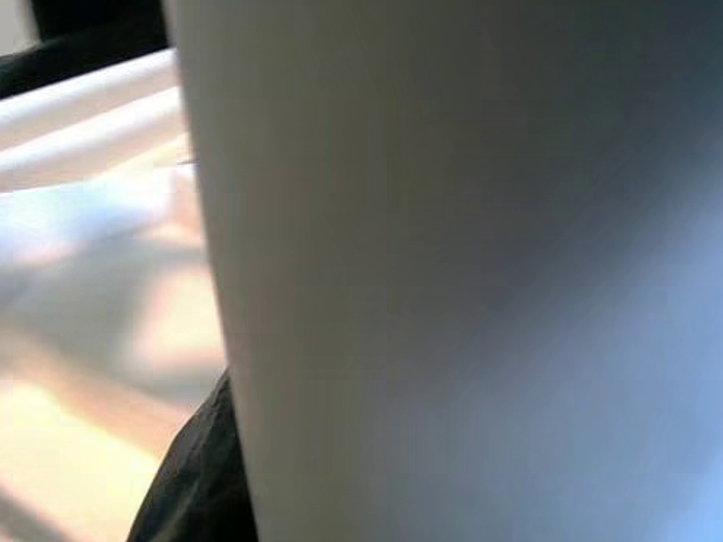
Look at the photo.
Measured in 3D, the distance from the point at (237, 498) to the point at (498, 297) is 4 cm.
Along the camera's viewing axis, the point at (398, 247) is 5 cm out.
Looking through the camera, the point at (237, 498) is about 6 cm away.
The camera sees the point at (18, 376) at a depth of 21 cm.
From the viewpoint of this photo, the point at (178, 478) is 7 cm away.
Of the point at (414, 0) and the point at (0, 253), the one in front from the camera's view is the point at (414, 0).
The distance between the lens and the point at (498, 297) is 5 cm.
